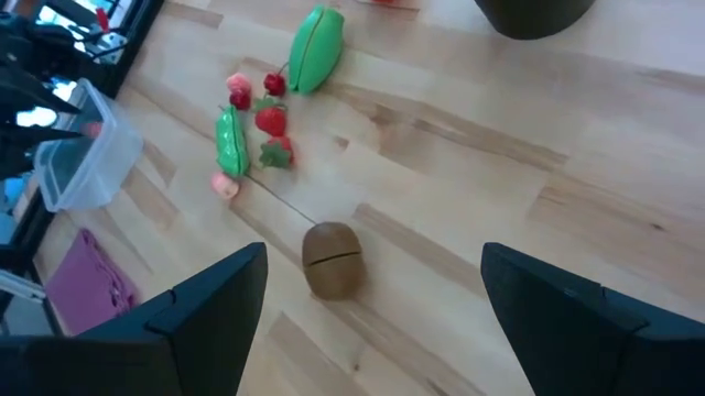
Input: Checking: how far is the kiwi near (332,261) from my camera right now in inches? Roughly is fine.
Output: 11
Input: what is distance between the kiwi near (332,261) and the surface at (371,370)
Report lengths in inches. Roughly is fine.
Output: 4
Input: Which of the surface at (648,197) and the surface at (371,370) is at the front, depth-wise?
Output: surface at (648,197)
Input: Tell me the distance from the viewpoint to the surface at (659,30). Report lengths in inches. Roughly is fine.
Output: 9
